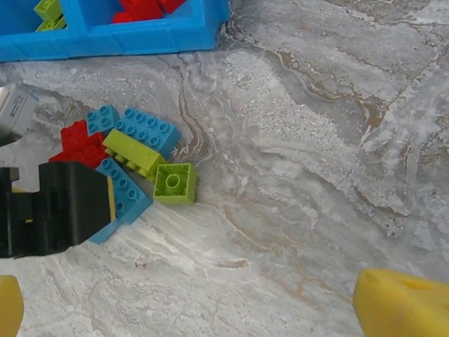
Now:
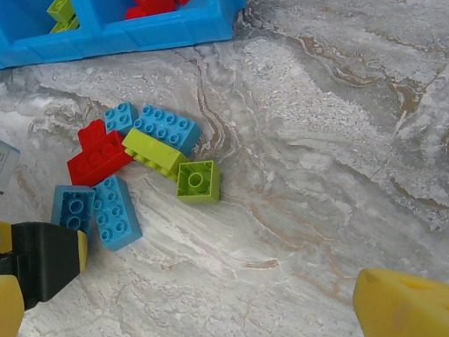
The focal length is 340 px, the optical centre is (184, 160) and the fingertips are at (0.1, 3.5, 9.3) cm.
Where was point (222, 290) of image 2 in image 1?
[193, 288]
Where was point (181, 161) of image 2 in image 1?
[160, 162]
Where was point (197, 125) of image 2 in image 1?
[177, 129]
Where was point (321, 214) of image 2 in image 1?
[290, 219]
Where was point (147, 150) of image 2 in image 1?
[127, 151]
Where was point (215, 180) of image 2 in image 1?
[192, 182]
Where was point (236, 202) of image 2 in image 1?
[211, 205]
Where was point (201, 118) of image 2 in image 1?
[180, 123]
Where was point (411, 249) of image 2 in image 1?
[369, 253]
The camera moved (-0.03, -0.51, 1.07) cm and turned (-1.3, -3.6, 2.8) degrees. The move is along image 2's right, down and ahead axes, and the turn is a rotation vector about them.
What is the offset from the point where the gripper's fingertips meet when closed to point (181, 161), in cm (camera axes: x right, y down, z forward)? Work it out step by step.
Same point in image 1: (160, 162)
Lens distortion: small
With the camera's turn undone = (160, 162) rotated by (1.3, 3.6, -2.8) degrees = (181, 155)
Disparity in y = 155 - 161 = -6 px, too small to triangulate
Depth by eye ~ 29.7 cm
Right of the camera = (x - centre x) * depth / focal length = (181 - 184) * 29.7 / 340 = -0.3 cm
Down from the camera = (y - centre y) * depth / focal length = (161 - 160) * 29.7 / 340 = 0.1 cm
From the fingertips = (right, down, depth) - fingertips = (-0.3, 0.1, 29.7) - (0.1, 3.5, 9.3) = (-0.4, -3.4, 20.4) cm
Between the fingers? no
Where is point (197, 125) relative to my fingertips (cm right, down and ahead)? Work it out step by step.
Same point in image 1: (177, 129)
Lens distortion: small
With the camera's turn undone = (177, 129) rotated by (1.3, 3.6, -2.8) degrees = (197, 121)
Disparity in y = 121 - 125 = -4 px, too small to triangulate
Depth by eye ~ 32.0 cm
Right of the camera = (x - centre x) * depth / focal length = (197 - 184) * 32.0 / 340 = 1.2 cm
Down from the camera = (y - centre y) * depth / focal length = (125 - 160) * 32.0 / 340 = -3.3 cm
From the fingertips = (right, down, depth) - fingertips = (1.2, -3.3, 32.0) - (0.1, 3.5, 9.3) = (1.1, -6.8, 22.7) cm
Between the fingers? no
